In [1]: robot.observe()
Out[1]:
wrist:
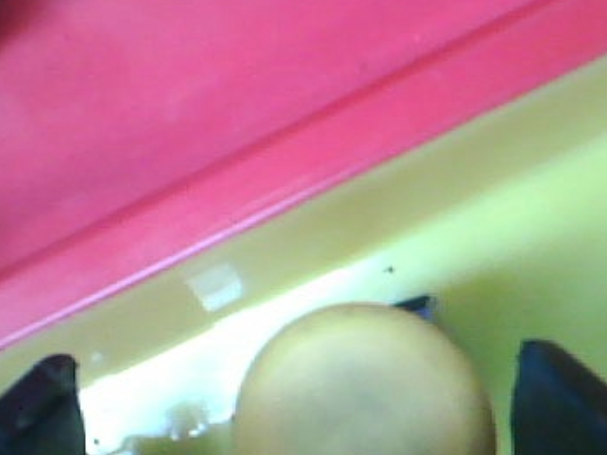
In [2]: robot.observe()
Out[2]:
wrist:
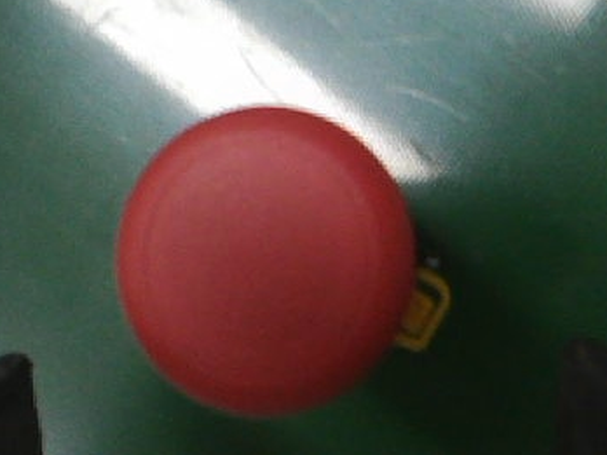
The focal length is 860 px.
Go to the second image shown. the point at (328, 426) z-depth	7 inches.
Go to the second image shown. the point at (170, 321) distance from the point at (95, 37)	4 inches.
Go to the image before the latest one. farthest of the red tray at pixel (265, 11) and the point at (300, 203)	The red tray at pixel (265, 11).
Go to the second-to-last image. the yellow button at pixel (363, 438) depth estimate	5 inches.
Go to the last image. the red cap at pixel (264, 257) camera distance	4 inches.
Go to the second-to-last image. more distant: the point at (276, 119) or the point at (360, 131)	The point at (276, 119).
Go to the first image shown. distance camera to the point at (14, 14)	9 inches.
